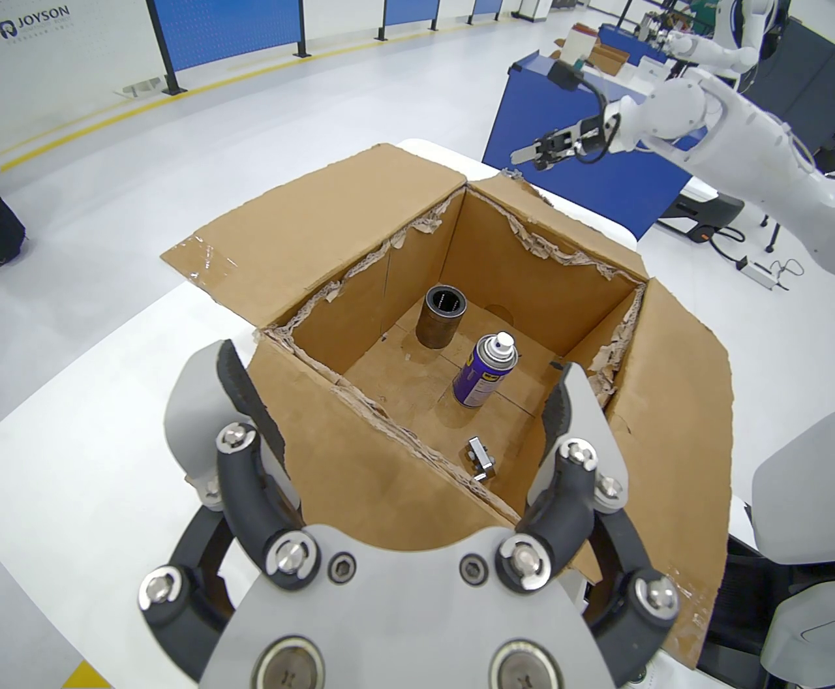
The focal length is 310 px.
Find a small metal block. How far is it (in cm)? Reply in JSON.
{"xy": [482, 457], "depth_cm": 32.4}
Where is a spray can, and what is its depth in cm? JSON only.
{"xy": [485, 371], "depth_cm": 31.4}
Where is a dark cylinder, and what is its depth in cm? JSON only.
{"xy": [441, 316], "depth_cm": 36.0}
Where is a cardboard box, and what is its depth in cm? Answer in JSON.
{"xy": [542, 294], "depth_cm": 39.9}
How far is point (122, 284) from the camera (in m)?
1.20
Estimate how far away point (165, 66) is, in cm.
205.8
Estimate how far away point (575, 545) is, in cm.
6.5
